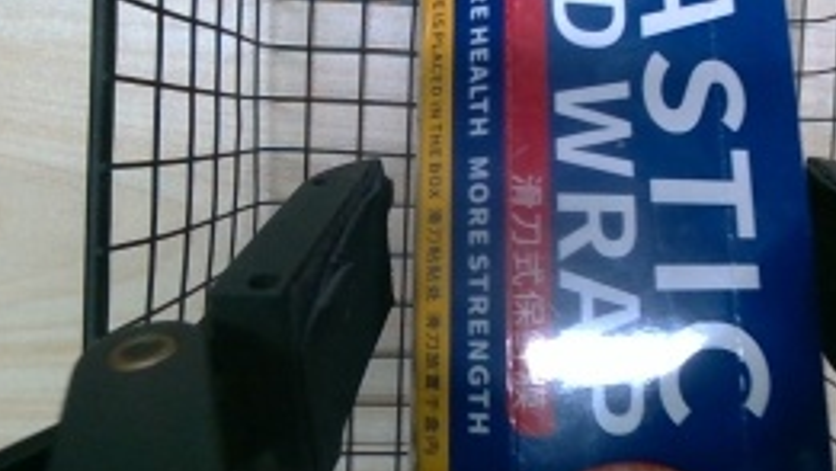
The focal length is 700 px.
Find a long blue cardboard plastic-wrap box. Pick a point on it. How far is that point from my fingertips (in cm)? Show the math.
Where the fingertips would meet: at (585, 210), depth ≈ 11.4 cm
Long blue cardboard plastic-wrap box: at (622, 411), depth ≈ 6.8 cm
Ahead = object depth − fingertip depth = 6.8 − 11.4 = -4.6 cm
Right of the fingertips ≈ 0.0 cm
Down from the fingertips ≈ 1.7 cm
Total distance = √(ahead² + right² + down²) = √((-4.6)² + 0.0² + 1.7²) = 4.9 cm
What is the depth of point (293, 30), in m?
0.173
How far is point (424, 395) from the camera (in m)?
0.067
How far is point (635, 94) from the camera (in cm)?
7.6
